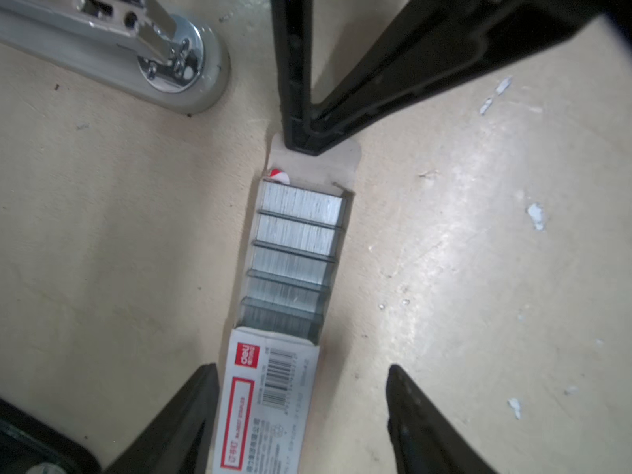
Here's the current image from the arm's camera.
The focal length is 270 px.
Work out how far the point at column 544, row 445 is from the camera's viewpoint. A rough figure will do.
13 centimetres
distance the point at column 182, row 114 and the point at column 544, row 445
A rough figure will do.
22 centimetres
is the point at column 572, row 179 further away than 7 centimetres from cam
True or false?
True
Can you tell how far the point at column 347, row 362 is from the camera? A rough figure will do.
13 centimetres
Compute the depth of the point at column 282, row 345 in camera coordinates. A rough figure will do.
11 centimetres
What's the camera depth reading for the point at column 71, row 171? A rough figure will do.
12 centimetres
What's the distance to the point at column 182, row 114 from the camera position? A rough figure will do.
11 centimetres
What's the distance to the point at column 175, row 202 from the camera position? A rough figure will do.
12 centimetres
